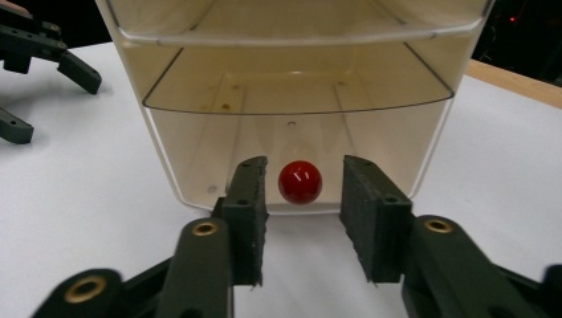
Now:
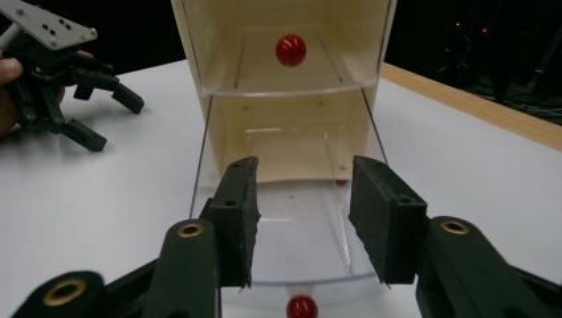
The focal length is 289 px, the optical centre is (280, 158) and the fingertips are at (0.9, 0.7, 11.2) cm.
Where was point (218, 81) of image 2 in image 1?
[163, 21]
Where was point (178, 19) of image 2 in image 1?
out of view
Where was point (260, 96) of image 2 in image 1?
[238, 45]
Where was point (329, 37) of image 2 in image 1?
out of view
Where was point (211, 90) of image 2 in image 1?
[145, 35]
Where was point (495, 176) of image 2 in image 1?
out of view
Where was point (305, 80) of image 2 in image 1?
[323, 22]
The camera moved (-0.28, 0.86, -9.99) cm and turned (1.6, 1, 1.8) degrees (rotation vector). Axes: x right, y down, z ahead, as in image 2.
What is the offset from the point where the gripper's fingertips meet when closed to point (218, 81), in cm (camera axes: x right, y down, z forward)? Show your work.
In image 1: (163, 21)
Lens distortion: small
Corrected for the turn = (163, 21) rotated by (-1.6, -1, -1.8) degrees = (154, 34)
Disparity in x = 154 − 218 = -64 px
Pixels from centre = 154 − 280 = -126 px
Depth = (focal length × move right − pixels from centre × move ahead) / disparity = (289 × (-0.28) − (-126) × (-9.99)) / (-64) = (-80.92 − 1258.74) / (-64) = -1339.66 / (-64) = 20.9 cm
Right of the camera = (x − centre x) × depth / focal length = (218 − 280) × 20.9 / 289 = -4.5 cm
Down from the camera = (y − centre y) × depth / focal length = (81 − 158) × 20.9 / 289 = -5.6 cm
Offset = (right, down, depth) − fingertips = (-4.5, -5.6, 20.9) − (0.9, 0.7, 11.2) = (-5.4, -6.3, 9.7) cm
Between the fingers? no
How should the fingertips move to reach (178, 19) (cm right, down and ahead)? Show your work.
In image 1: out of view, so can't triangulate
Depth ≈ 16.4 cm
Right of the camera = (x − centre x) × depth / focal length = (178 − 280) × 16.4 / 289 = -5.8 cm
Down from the camera = (y − centre y) × depth / focal length = (19 − 158) × 16.4 / 289 = -7.9 cm
Offset = (right, down, depth) − fingertips = (-5.8, -7.9, 16.4) − (0.9, 0.7, 11.2) = (-6.7, -8.6, 5.2) cm
Between the fingers? no
